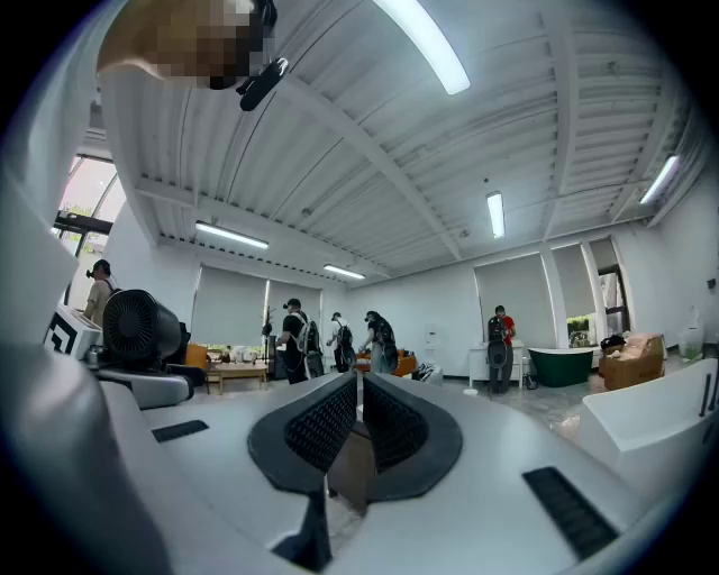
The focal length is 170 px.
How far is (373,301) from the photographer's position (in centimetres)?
492.8

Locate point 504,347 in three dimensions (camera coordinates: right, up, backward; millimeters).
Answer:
(2182, -905, -2035)

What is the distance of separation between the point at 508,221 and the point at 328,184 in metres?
2.953

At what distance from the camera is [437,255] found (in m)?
3.662

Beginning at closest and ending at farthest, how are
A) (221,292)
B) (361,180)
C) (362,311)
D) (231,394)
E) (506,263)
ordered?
(361,180) < (231,394) < (506,263) < (221,292) < (362,311)

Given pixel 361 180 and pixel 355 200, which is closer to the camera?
pixel 361 180

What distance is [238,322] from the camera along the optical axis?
11.398 feet

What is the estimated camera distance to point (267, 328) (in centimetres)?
342.3

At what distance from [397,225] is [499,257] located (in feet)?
8.116

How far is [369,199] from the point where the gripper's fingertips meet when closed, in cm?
231.6

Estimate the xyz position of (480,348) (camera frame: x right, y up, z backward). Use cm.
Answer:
(215.3, -109.9, -260.1)

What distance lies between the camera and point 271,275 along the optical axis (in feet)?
13.172

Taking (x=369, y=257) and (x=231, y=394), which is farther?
(x=369, y=257)

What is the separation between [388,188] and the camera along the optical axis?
6.169 feet

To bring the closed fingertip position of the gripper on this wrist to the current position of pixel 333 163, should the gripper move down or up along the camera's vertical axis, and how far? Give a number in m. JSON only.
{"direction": "up", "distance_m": 1.373}

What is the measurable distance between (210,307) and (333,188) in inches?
147.99

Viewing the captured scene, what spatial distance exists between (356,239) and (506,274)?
10.580 ft

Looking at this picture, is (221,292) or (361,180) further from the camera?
(221,292)

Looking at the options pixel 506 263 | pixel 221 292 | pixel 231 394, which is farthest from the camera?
pixel 221 292

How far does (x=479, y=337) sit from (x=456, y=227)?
2.274 m

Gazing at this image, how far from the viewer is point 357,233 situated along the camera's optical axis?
2852mm

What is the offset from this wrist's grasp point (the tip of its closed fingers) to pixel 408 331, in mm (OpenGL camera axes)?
(1175, -1039, -3956)

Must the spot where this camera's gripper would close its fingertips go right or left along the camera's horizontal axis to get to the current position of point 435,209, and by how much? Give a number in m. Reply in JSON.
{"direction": "right", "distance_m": 1.081}

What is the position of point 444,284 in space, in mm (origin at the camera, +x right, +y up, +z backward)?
(1947, 83, -3739)

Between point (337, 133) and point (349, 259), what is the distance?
2563 mm

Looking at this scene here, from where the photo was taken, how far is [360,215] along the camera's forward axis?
7.817ft

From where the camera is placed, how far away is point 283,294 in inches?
170.22
